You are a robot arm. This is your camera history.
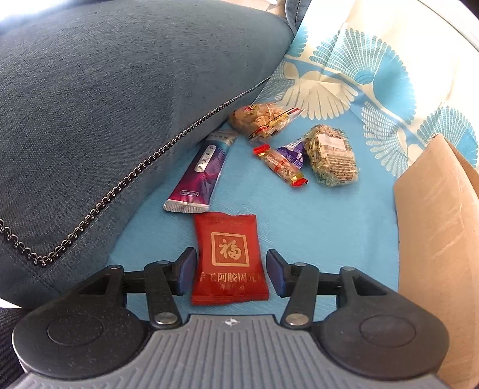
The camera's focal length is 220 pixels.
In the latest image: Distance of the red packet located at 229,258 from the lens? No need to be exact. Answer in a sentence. The camera is 143 mm from the red packet located at 229,258.
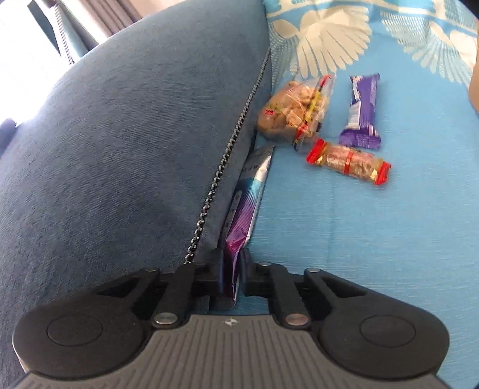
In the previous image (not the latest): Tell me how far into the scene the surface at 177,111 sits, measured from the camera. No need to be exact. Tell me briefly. About 173 mm from the camera.
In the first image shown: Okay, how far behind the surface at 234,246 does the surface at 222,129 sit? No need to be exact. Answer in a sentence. My estimate is 147 mm.
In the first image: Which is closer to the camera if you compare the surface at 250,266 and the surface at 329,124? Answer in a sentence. The surface at 250,266 sits closer.
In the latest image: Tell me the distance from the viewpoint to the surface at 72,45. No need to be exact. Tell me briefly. About 370 mm.
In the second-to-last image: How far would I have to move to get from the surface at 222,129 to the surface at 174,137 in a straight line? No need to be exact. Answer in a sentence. I get 117 mm.
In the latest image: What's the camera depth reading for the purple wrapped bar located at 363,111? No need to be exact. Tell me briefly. Somewhere near 167 mm.
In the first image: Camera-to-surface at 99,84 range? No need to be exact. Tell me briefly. About 92 mm from the camera.
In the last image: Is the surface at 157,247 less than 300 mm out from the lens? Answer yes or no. Yes.
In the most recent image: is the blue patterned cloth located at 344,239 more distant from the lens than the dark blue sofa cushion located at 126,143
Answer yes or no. Yes.
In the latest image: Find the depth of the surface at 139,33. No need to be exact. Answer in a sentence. The depth is 131 mm.
